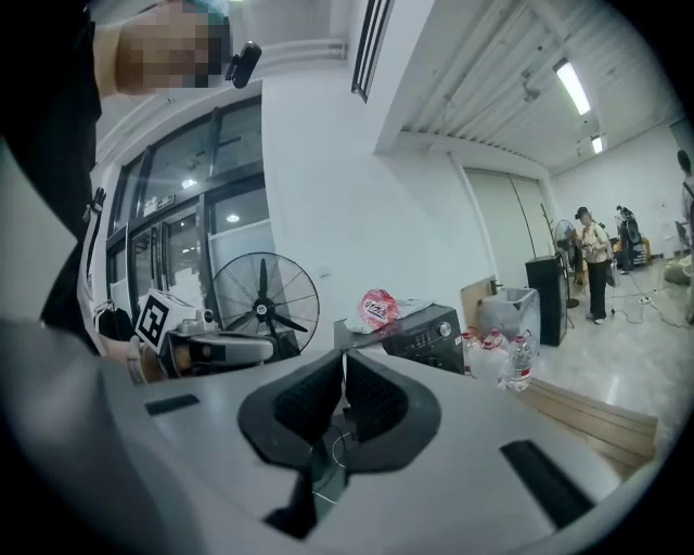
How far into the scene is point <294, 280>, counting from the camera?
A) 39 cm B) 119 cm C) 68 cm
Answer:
B
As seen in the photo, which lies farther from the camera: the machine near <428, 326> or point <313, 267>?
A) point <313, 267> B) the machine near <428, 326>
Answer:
A
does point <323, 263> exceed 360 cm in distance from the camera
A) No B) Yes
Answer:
A
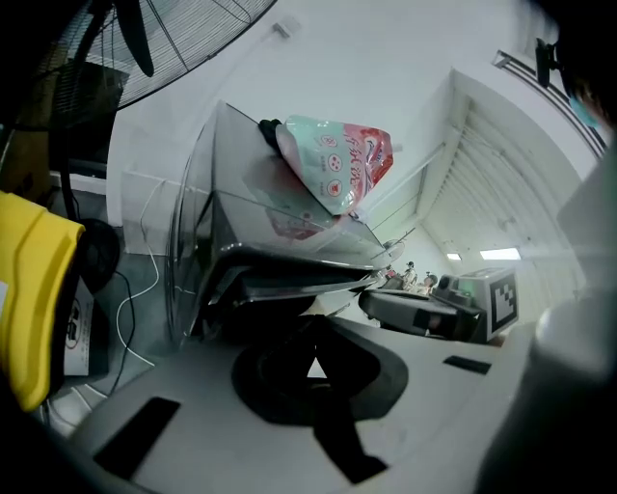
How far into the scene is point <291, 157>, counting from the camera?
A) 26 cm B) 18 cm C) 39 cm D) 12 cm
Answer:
B
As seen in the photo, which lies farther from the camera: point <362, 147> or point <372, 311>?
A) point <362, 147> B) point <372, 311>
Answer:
A
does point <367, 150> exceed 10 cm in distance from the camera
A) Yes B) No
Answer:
A
